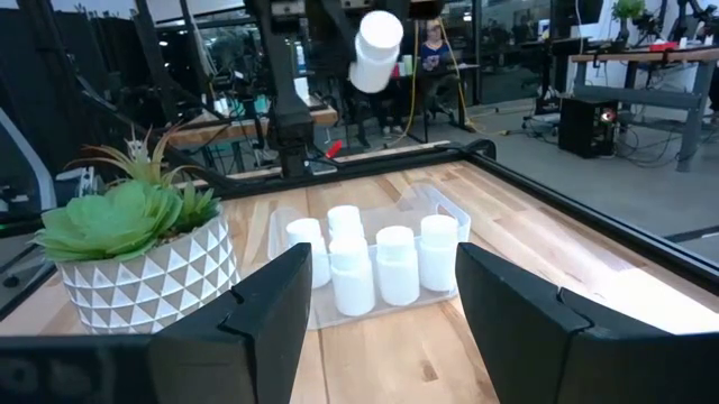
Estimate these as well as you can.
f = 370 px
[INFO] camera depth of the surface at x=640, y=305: 13.3 in
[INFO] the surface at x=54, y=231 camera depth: 10.1 in
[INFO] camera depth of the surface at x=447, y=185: 26.6 in
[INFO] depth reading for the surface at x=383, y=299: 14.3 in
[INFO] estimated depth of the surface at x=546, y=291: 2.9 in
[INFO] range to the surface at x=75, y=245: 9.9 in
